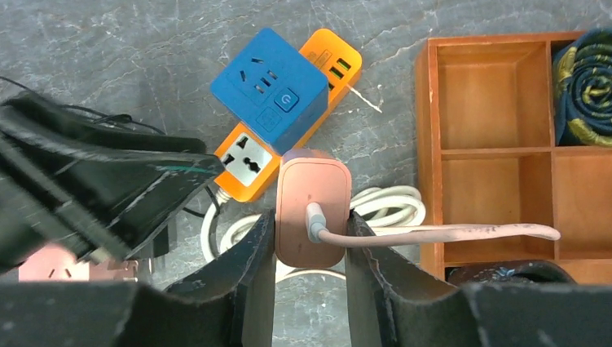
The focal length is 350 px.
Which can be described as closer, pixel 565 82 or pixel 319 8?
pixel 565 82

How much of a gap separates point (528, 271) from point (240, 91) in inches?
8.80

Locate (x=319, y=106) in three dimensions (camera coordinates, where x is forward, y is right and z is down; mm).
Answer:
(252, 9, -48)

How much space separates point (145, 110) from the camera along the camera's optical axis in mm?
337

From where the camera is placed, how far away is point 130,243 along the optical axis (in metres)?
0.21

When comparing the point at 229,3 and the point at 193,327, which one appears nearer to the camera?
the point at 193,327

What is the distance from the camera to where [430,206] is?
0.886 feet

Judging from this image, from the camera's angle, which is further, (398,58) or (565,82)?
(398,58)

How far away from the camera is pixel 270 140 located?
9.01 inches

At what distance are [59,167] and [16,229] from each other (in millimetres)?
45

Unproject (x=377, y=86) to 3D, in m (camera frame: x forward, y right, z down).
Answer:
(0.318, 0.065, -0.079)

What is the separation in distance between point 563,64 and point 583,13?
11.5cm

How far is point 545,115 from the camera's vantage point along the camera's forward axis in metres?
0.26

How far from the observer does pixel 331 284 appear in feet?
1.02

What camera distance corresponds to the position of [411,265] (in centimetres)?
8.8

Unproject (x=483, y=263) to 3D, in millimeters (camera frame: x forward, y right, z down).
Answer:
(249, 128, 65)

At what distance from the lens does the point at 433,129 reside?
264 millimetres

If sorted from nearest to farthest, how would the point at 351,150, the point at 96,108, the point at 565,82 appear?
the point at 565,82, the point at 351,150, the point at 96,108

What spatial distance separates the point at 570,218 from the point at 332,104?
0.23 meters

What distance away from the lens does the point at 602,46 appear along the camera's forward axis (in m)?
0.25

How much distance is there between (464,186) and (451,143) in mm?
40

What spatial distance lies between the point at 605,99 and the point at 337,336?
288 millimetres

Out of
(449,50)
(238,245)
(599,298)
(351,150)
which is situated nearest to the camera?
(599,298)
